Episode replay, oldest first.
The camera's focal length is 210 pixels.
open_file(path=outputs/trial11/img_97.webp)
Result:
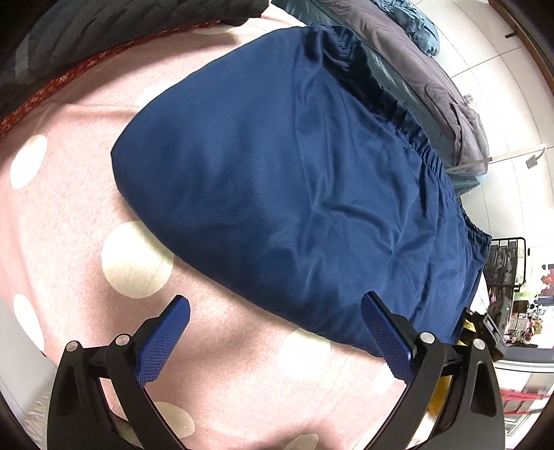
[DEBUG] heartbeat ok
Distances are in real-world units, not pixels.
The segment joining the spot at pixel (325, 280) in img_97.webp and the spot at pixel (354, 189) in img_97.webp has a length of 7.9 centimeters.
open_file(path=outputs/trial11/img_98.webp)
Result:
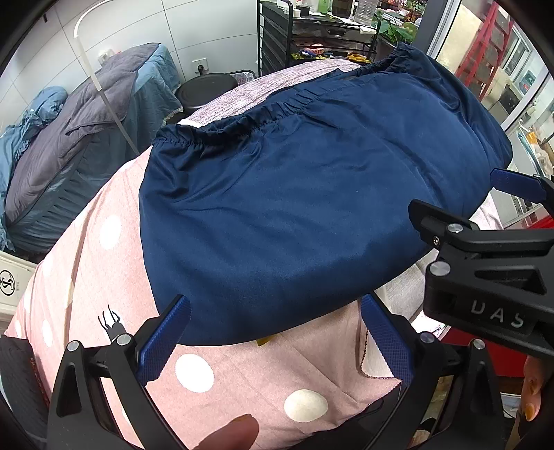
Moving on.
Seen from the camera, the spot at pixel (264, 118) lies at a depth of 23.8 centimeters.
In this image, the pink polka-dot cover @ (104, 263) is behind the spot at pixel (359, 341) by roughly 5.6 centimeters.
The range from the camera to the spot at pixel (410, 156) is 19.2 centimeters.
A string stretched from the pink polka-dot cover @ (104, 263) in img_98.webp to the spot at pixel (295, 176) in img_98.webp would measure 41.2 centimeters.
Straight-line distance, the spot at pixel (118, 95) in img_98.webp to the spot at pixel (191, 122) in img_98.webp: 39.6 centimeters.
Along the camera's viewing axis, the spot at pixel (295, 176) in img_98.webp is 20.5 centimeters out.
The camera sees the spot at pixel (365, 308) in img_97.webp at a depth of 10.0 centimeters.
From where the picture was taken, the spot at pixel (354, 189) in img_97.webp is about 16.8 centimeters away.
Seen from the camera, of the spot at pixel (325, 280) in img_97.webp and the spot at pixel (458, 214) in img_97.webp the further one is the spot at pixel (458, 214) in img_97.webp.
